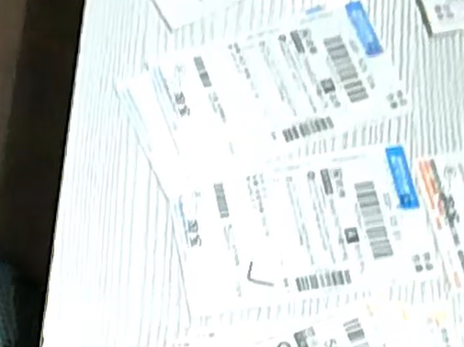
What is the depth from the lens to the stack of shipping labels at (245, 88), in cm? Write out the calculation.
Opposite edges: (138, 139), (383, 46)
Actual span across the view ≈ 14.6 cm
Apparent span = sqrt((383 - 138)^2 + (139 - 46)^2) = 262 px
Focal length ≈ 670 px
Depth = focal length * actual span / apparent span = 670 * 14.6 / 262 = 37.3 cm
